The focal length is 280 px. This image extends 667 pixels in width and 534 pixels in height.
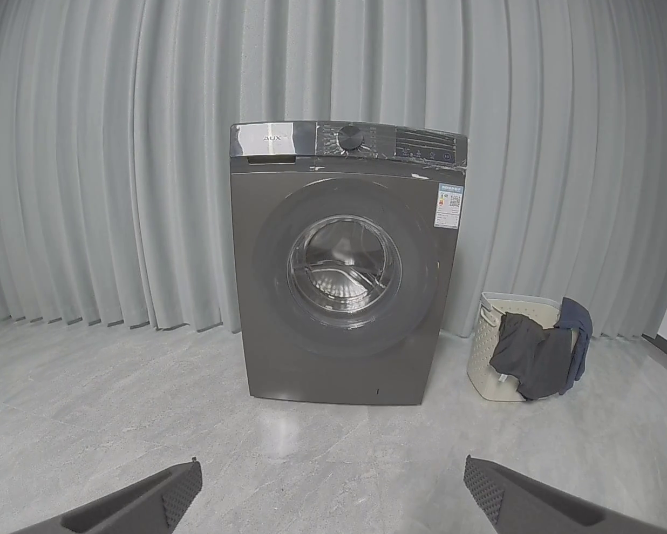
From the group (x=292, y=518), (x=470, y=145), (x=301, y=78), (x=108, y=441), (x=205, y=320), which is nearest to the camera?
(x=292, y=518)

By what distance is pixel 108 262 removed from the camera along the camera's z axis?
1266mm

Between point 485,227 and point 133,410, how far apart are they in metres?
1.635

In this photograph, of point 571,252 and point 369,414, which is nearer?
point 369,414

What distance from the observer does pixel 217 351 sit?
1.175 m

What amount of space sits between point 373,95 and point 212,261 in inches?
40.85

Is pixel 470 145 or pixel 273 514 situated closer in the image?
pixel 273 514

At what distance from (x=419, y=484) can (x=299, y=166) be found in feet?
2.836

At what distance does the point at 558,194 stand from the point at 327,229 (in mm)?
1257

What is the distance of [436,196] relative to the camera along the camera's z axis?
69.4 cm

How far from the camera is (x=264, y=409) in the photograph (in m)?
0.837

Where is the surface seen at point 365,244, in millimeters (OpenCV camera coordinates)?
(82, -59, 732)

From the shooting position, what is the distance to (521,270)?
135.2 cm

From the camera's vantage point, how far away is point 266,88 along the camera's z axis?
1.074 metres

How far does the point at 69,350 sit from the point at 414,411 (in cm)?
166.5

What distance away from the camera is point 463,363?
1160mm

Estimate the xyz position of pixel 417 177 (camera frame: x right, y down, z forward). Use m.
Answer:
(0.204, -0.224, 0.682)

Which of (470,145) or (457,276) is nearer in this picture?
(470,145)

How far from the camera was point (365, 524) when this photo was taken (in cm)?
46.4

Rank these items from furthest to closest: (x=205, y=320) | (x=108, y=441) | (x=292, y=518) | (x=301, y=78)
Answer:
(x=205, y=320) > (x=301, y=78) > (x=108, y=441) > (x=292, y=518)

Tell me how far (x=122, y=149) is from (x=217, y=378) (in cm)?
115.4

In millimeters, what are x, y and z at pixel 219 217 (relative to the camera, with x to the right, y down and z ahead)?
(-493, -229, 1195)

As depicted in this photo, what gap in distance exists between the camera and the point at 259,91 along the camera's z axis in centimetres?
108.3
